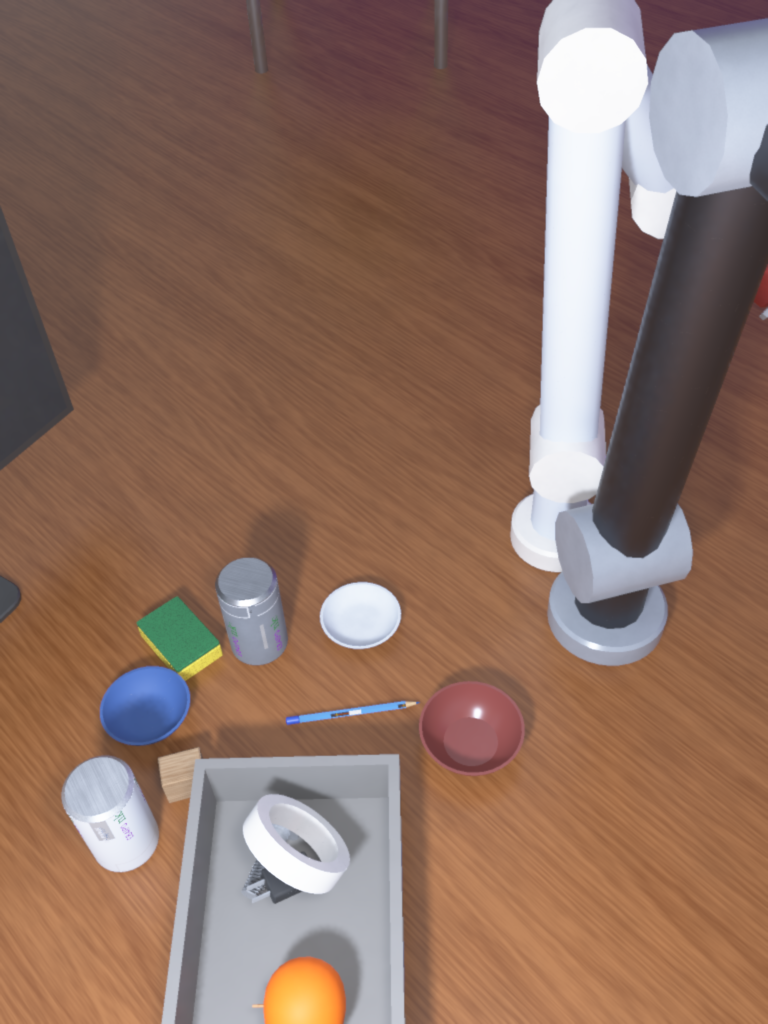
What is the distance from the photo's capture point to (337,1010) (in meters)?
0.839

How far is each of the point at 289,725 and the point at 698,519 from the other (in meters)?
0.574

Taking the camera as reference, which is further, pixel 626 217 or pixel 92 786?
pixel 626 217

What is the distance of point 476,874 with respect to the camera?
0.972 meters

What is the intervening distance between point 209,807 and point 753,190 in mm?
734

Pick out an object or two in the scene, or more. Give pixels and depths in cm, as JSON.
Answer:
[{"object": "bowl", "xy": [471, 728], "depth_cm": 107.3}]

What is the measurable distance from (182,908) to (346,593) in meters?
0.416

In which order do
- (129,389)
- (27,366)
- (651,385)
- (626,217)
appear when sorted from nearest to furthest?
1. (651,385)
2. (27,366)
3. (129,389)
4. (626,217)

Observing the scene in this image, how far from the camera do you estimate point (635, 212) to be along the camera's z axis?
3.215 ft

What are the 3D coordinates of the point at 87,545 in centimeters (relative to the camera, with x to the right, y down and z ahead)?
(-37.5, 4.2, 126.6)

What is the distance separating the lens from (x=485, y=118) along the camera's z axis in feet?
6.413

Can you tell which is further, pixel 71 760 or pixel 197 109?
pixel 197 109

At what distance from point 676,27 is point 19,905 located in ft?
7.017

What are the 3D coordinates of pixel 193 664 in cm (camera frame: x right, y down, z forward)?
(-21.3, 17.1, 111.9)

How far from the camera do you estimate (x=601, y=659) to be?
111.2 cm

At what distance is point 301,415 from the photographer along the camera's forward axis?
1412mm

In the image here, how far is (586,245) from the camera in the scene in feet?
2.932

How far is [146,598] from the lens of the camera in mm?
1207
